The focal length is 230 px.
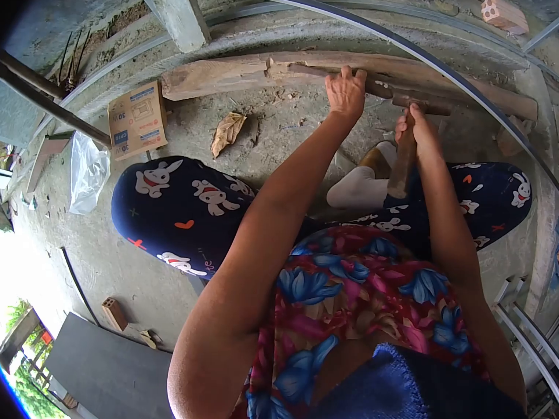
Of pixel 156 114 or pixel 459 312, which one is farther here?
pixel 156 114

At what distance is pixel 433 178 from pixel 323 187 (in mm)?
334

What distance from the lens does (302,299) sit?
203 mm

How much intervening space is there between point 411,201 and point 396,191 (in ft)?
0.35

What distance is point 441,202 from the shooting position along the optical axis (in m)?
0.28

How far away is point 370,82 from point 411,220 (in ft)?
0.97

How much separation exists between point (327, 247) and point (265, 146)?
1.142ft

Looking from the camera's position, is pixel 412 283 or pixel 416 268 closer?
pixel 412 283

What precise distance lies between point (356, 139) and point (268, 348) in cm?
52.7

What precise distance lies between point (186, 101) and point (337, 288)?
583 mm

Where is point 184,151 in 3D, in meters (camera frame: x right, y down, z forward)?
(-0.274, -0.163, 0.596)

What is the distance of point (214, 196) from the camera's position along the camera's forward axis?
0.29 meters

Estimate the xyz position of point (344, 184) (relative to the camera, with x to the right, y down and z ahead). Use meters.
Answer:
(0.148, -0.057, 0.502)

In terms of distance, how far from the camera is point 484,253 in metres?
0.57

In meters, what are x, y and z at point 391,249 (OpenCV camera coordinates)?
(0.169, 0.062, 0.312)

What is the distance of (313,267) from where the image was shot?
23.8cm

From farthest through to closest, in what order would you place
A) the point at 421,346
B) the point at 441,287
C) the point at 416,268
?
the point at 416,268, the point at 441,287, the point at 421,346

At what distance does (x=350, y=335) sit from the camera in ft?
0.57

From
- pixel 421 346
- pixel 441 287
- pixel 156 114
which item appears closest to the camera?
pixel 421 346

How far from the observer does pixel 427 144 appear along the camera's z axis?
0.944 ft

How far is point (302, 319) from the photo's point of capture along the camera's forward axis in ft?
0.61

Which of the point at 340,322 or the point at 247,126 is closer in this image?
the point at 340,322

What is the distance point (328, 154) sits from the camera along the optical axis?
0.36 m
